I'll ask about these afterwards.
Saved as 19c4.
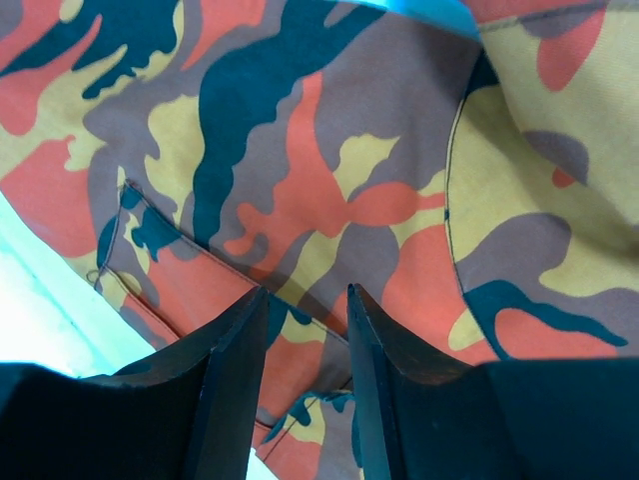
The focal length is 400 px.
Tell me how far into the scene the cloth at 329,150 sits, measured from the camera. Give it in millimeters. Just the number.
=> 197
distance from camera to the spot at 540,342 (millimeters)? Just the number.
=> 181
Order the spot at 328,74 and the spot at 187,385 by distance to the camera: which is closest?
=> spot at 187,385
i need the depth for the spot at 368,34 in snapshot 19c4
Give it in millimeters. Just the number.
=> 178
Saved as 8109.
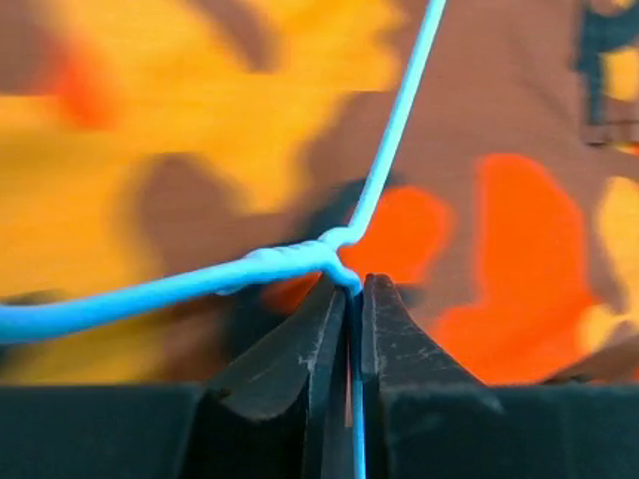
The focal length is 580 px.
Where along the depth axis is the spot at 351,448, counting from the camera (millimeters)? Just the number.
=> 124
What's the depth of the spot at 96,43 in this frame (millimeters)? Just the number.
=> 152
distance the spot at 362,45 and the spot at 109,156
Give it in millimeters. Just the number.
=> 85
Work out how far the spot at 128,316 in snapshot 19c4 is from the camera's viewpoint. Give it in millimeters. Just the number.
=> 260
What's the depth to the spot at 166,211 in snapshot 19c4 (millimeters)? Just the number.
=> 212
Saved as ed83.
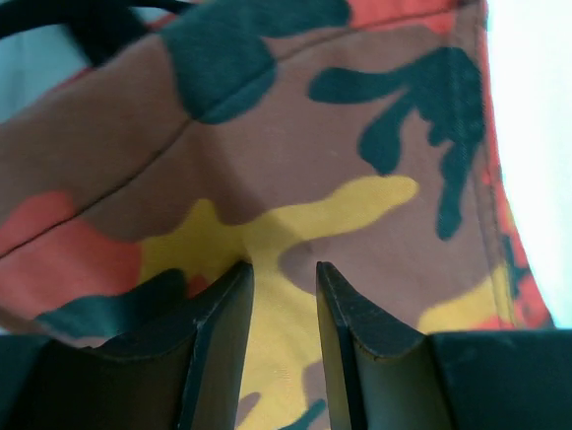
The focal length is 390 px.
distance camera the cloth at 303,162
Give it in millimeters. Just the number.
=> 148
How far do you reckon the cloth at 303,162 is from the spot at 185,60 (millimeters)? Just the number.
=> 54
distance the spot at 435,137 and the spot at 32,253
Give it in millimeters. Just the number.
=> 158
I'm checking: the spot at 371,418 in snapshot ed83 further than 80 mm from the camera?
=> no
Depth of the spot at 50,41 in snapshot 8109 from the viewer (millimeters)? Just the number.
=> 148
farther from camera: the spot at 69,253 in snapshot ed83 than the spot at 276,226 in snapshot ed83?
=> no
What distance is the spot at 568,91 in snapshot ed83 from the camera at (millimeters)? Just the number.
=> 160
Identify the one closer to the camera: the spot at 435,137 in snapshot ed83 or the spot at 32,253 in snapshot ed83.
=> spot at 32,253 in snapshot ed83
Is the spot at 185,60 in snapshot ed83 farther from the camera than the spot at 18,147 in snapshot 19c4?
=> no
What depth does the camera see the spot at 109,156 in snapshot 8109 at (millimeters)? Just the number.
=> 152
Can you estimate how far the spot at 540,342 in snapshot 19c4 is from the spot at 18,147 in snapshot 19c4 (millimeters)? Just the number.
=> 292
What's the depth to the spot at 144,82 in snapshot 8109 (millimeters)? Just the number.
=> 156
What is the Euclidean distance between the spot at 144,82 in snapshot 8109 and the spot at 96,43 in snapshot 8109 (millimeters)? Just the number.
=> 15
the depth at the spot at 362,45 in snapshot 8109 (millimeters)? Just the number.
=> 184
